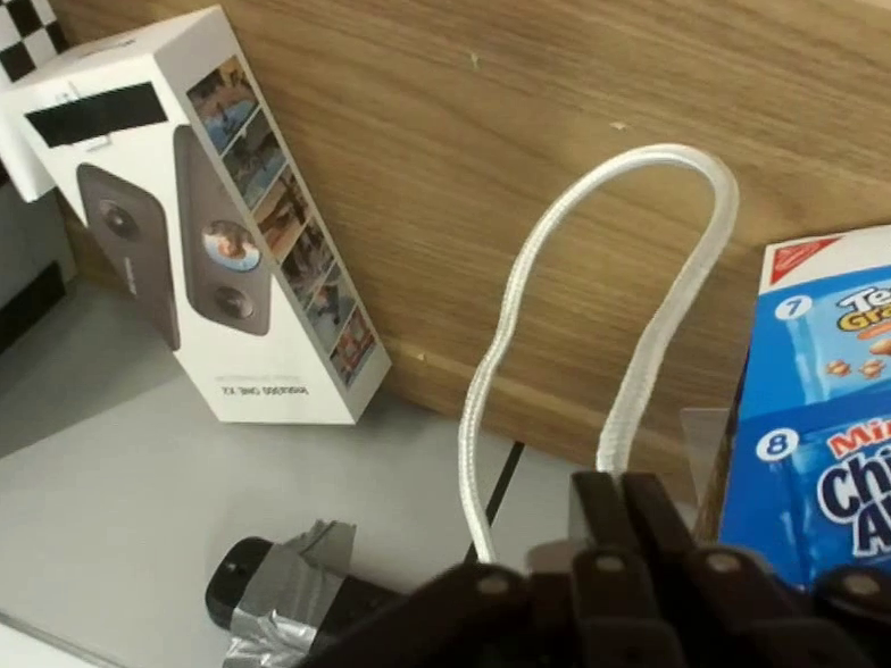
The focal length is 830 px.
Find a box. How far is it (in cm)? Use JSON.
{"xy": [148, 126], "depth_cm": 39.7}
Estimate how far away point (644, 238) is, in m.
0.421
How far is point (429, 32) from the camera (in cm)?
38.2
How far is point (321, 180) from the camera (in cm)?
46.3
